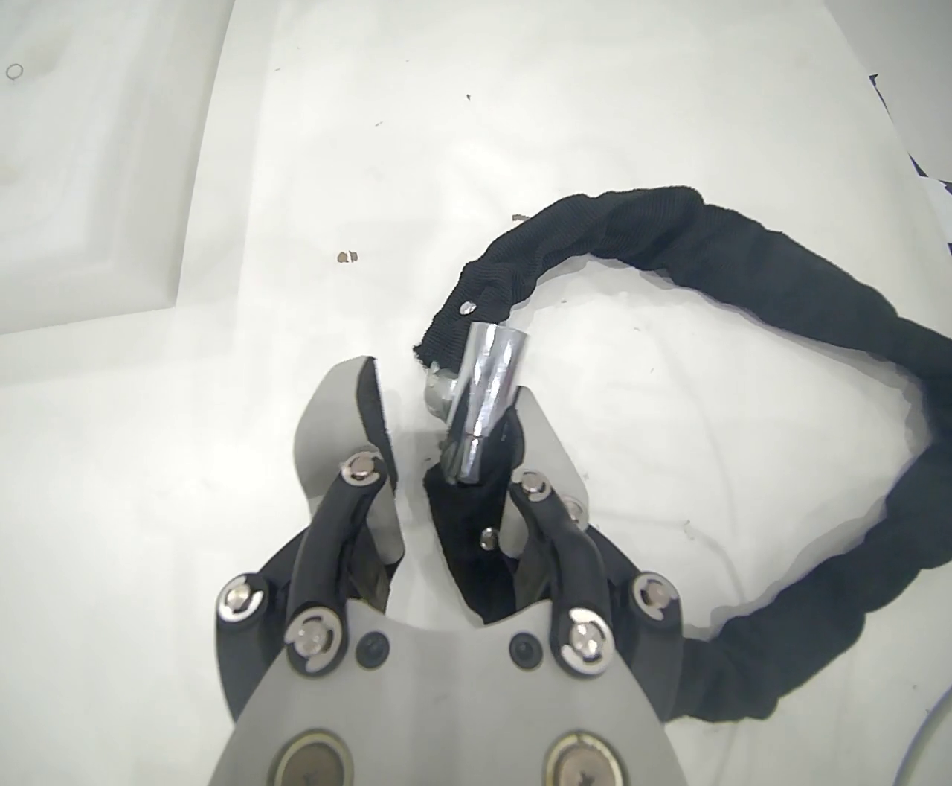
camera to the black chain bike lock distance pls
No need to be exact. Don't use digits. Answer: one hundred millimetres
